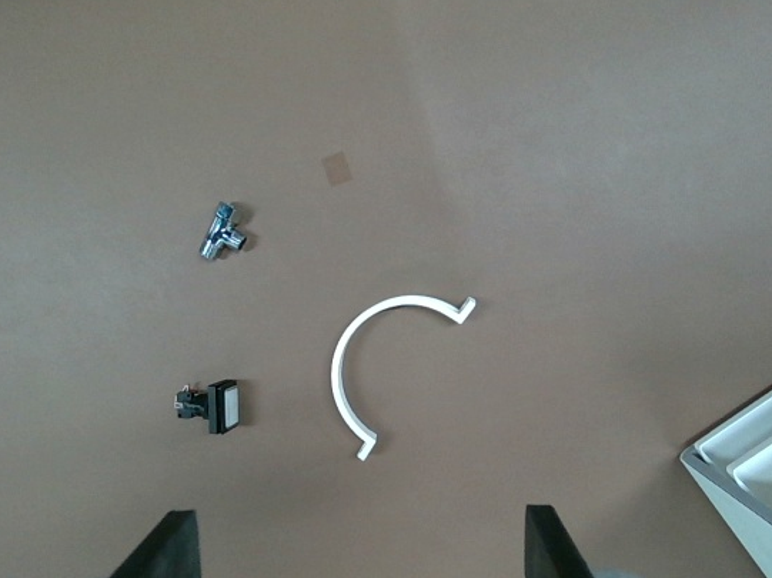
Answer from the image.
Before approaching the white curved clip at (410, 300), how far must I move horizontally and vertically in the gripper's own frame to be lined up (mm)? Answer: 20 mm right / 37 mm up
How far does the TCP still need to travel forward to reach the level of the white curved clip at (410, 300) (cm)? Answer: 40.1 cm
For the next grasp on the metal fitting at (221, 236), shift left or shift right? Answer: left
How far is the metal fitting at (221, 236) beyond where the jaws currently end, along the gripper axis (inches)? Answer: 15.7 in
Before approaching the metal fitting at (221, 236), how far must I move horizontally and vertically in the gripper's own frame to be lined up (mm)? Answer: 168 mm left / 102 mm up
